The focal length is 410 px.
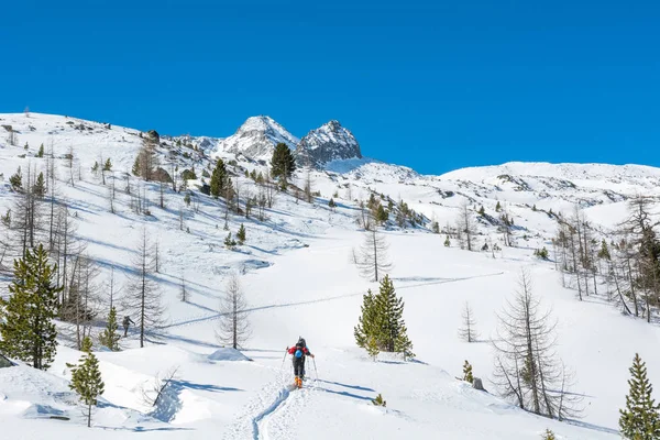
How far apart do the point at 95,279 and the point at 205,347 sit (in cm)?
1632

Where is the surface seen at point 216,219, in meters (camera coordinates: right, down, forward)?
(-20.03, -0.10, 72.69)

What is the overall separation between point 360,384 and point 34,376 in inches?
475

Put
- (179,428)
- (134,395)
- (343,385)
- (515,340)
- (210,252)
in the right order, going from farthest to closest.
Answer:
1. (210,252)
2. (515,340)
3. (343,385)
4. (134,395)
5. (179,428)

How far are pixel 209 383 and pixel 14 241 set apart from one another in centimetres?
4250

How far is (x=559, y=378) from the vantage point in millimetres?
34531

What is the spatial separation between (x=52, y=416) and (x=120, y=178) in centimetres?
7671

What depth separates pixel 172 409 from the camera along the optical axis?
45.3 feet

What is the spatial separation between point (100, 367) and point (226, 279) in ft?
122

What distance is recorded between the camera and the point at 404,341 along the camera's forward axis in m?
26.5

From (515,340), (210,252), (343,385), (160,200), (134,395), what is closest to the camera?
(134,395)

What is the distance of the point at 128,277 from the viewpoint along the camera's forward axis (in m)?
46.3

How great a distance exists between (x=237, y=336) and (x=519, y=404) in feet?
83.9

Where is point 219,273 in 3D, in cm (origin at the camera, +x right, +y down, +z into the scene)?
(-1479, 714, 5525)

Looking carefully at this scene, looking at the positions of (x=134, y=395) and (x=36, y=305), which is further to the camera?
(x=36, y=305)

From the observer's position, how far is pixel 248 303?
48.6 m

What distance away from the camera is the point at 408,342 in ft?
86.7

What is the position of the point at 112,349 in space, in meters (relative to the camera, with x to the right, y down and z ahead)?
(-14.78, 8.80, 28.11)

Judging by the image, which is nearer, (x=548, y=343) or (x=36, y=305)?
(x=36, y=305)

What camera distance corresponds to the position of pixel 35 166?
70.0 m

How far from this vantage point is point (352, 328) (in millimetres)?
43781

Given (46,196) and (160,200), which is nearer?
(46,196)

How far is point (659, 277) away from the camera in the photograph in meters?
43.1
